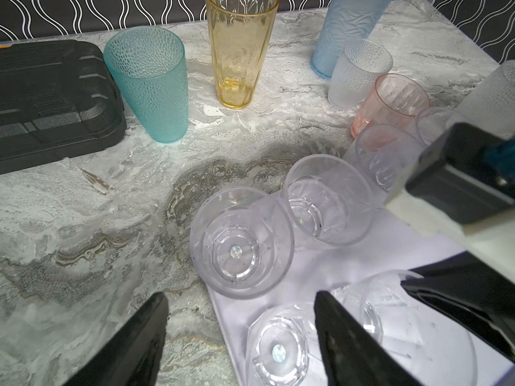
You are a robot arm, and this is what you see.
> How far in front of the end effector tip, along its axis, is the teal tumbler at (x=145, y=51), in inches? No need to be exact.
9 inches forward.
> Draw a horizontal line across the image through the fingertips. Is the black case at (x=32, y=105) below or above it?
In the image, the black case at (x=32, y=105) is above the fingertips.
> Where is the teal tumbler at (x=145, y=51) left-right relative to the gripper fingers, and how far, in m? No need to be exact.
0.11 metres left, roughly.
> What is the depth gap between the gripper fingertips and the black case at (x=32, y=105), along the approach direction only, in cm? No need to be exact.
Roughly 18 centimetres.
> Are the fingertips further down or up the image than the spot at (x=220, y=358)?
The fingertips are further up in the image.
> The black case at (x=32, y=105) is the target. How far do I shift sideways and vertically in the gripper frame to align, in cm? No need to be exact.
You'd move 23 centimetres left and 5 centimetres up.
